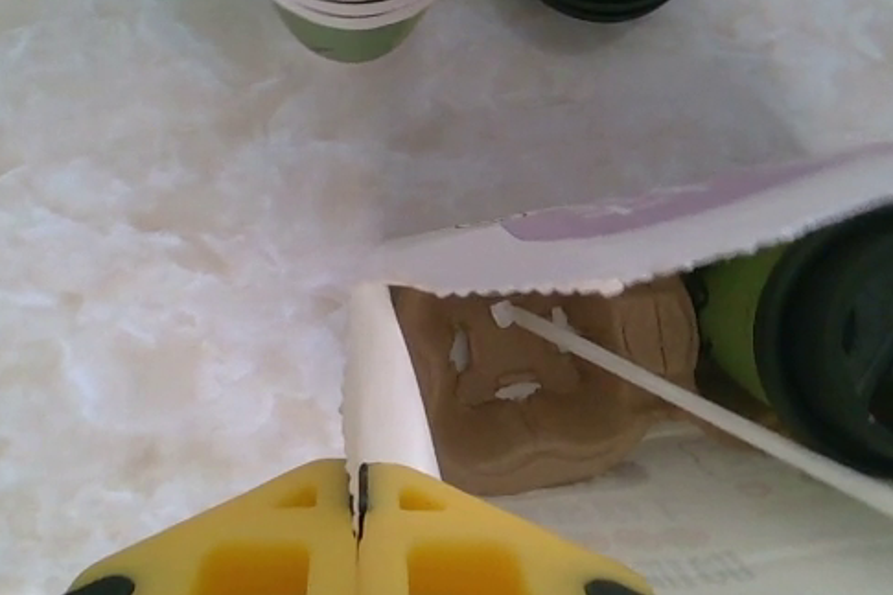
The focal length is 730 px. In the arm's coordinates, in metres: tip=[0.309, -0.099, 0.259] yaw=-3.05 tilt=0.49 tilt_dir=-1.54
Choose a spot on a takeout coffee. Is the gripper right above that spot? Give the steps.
Takeout coffee: pixel (855, 341)
Where the gripper would land: (341, 328)
Offset right in the image ≈ 0.151 m
Offset up in the image ≈ 0.007 m
Image right, in the arm's axes = (cos(yaw), sin(yaw)) = (cos(-3.05), sin(-3.05)) = (-0.996, -0.091)
Image up, in the arm's axes = (-sin(yaw), cos(yaw)) = (0.091, -0.996)
Move = offset right × image right + offset up × image up = 0.151 × (-0.996, -0.091) + 0.007 × (0.091, -0.996) = (-0.150, -0.021) m
New position = tip + move = (0.309, -0.099) + (-0.150, -0.021) = (0.159, -0.120) m
Length of the move = √((-0.150)² + (-0.021)²) = 0.151 m
Lined up (within 0.02 m)? 0.151 ≥ 0.02, so no
